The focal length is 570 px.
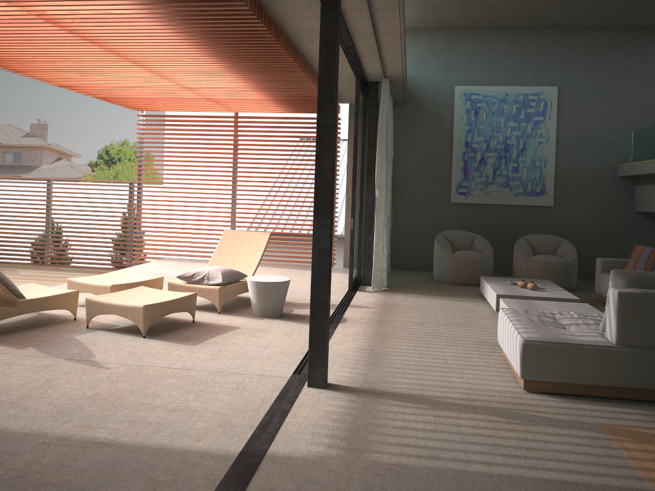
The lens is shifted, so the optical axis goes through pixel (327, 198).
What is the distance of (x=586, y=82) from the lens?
9.62 meters

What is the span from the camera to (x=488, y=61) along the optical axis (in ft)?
32.3

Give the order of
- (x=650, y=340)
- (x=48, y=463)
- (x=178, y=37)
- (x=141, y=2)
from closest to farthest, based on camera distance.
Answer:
(x=48, y=463), (x=650, y=340), (x=141, y=2), (x=178, y=37)

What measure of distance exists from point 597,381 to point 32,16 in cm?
535

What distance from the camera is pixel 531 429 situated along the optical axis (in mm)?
3256

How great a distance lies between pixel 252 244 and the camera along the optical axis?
7.02 metres

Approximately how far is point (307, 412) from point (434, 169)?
7.15 meters

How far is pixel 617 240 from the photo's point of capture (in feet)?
31.4

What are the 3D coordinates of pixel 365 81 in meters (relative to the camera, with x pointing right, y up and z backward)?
(0.54, 1.65, -8.01)

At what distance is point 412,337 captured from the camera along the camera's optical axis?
5.29 meters

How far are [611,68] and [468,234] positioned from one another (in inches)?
149

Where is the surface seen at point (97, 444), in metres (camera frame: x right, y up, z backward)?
(-1.19, -1.27, -2.92)

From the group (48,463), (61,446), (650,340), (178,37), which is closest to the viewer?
(48,463)

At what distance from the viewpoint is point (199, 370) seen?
416 cm

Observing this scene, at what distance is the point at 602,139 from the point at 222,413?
848 centimetres

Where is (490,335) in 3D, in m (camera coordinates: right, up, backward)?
(1.57, -1.33, -5.44)

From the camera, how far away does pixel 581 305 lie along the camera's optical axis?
583cm

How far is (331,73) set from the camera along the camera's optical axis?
12.5ft

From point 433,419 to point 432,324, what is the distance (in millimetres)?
2534

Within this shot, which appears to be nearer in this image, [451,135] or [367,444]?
[367,444]

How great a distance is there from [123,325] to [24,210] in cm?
1521

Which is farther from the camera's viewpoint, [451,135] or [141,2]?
[451,135]

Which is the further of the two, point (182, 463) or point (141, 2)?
point (141, 2)
